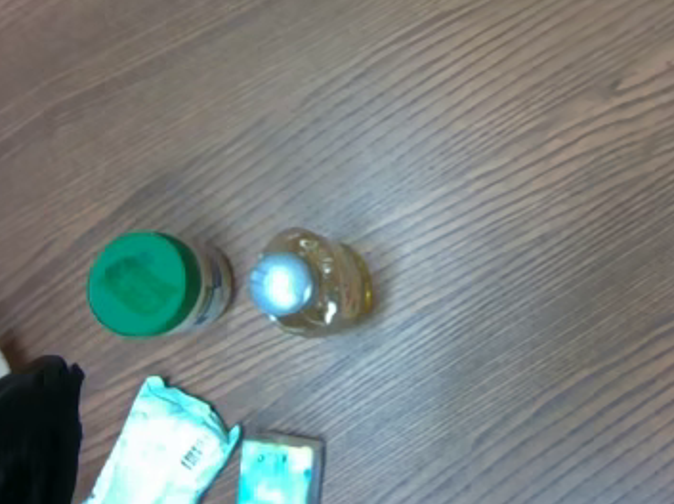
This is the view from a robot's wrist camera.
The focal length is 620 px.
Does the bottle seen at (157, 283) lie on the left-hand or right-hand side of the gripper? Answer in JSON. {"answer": "left"}
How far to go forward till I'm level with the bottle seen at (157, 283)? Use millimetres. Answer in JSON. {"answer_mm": 247}
